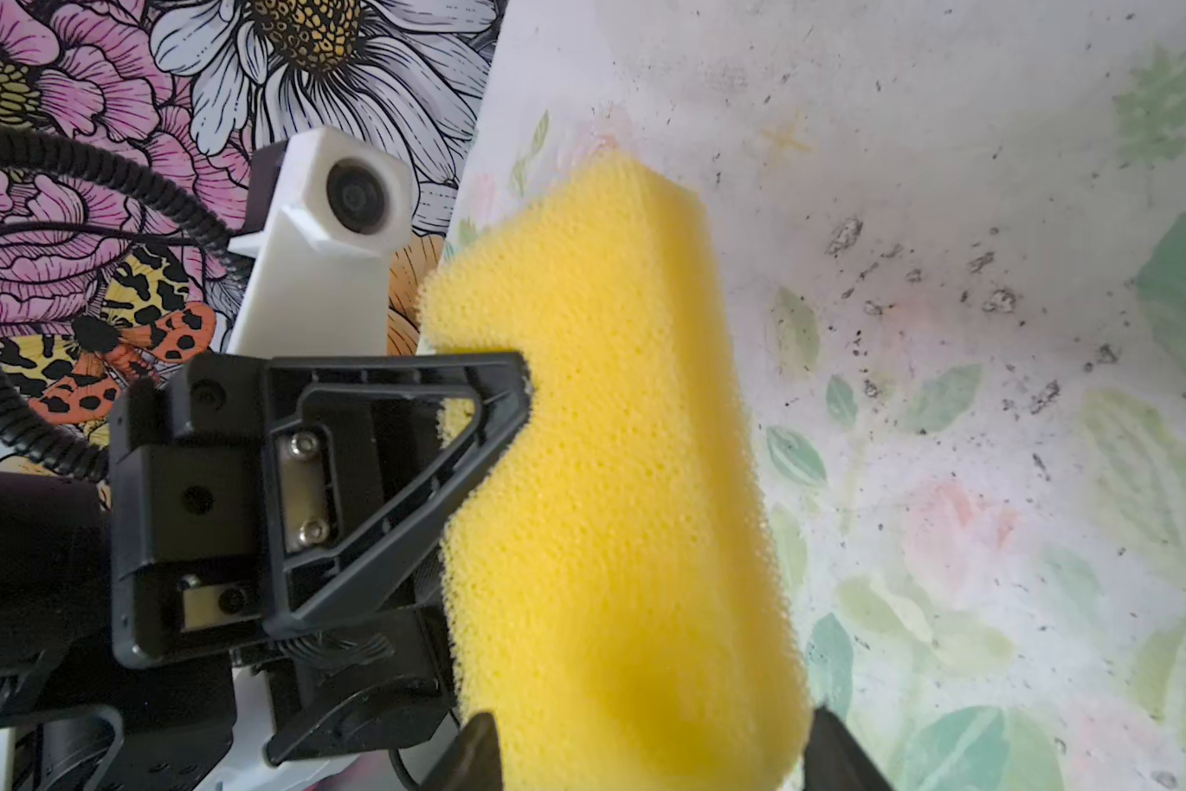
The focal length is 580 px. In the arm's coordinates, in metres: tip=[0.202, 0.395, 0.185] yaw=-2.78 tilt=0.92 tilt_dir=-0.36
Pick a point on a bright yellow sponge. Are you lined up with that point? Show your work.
Bright yellow sponge: at (624, 641)
Spot straight below the gripper: (700, 717)
Error right in the picture ~ -0.014 m
Error up in the picture ~ 0.011 m
Picture right, in the arm's axes = (cos(yaw), sin(yaw)) = (cos(-2.78), sin(-2.78)) = (-0.935, -0.354)
Picture up, in the arm's axes = (-sin(yaw), cos(yaw)) = (0.354, -0.935)
Move = error right * picture right + error up * picture up = -0.014 * (-0.935, -0.354) + 0.011 * (0.354, -0.935) = (0.017, -0.005) m
Goal = tip + move = (0.202, 0.395) + (0.017, -0.005) = (0.219, 0.390) m
Distance to move = sqrt(0.017**2 + (-0.005)**2) = 0.018 m
Lined up (within 0.02 m)? 0.018 < 0.02, so yes
